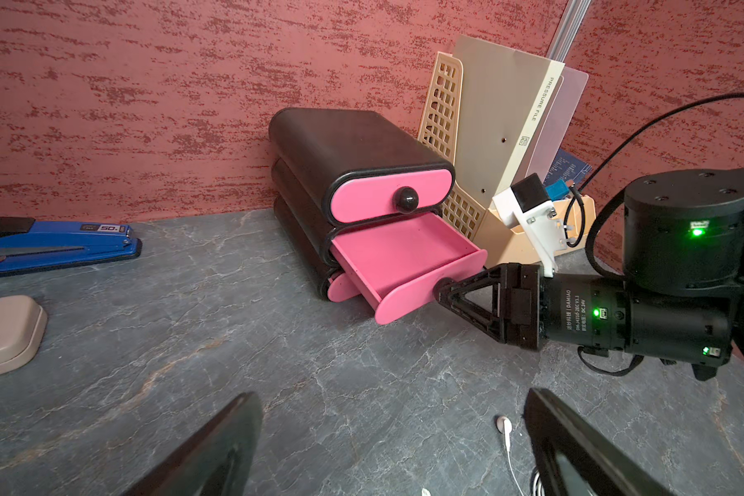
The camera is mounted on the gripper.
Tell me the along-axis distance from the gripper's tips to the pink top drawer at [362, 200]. Roughly 236 millimeters
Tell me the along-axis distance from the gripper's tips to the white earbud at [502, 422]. Roughly 130 millimeters
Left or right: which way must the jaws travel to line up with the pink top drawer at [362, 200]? Left
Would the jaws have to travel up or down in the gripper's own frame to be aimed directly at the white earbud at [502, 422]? Down
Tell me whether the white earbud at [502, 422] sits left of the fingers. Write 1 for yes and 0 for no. 0
